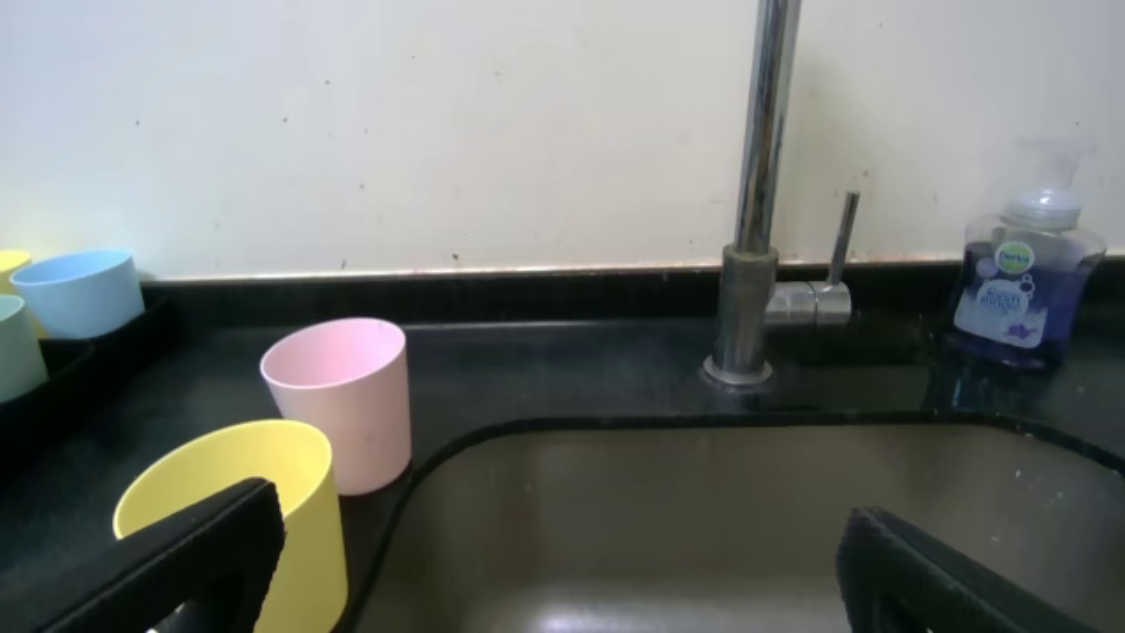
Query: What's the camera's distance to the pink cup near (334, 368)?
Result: 0.343 meters
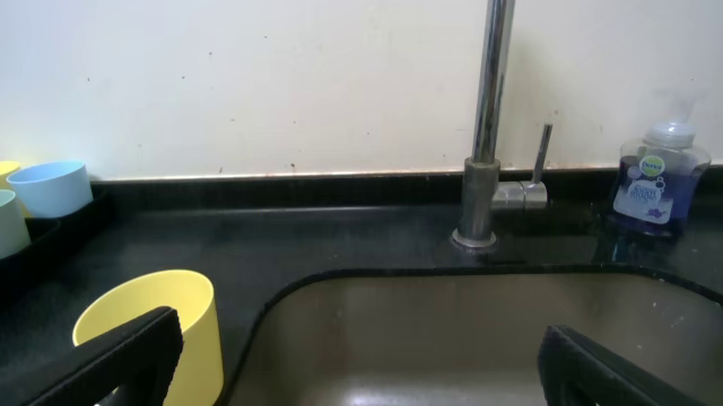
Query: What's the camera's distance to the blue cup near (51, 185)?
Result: 0.432 meters
